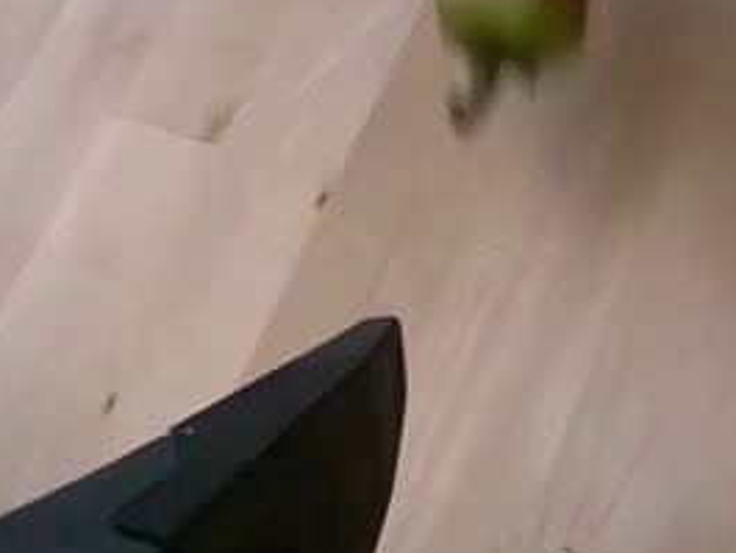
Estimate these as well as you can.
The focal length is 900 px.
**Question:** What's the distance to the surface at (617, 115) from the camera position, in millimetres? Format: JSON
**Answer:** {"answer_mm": 241}

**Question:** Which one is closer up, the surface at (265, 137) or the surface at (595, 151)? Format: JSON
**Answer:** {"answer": "surface at (595, 151)"}

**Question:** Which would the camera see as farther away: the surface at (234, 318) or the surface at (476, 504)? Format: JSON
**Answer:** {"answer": "surface at (234, 318)"}

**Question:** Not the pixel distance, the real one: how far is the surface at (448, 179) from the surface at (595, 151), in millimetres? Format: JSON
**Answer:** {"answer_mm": 43}

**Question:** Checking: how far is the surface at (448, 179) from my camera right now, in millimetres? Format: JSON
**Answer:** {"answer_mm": 259}

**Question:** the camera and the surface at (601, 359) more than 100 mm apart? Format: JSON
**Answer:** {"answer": true}

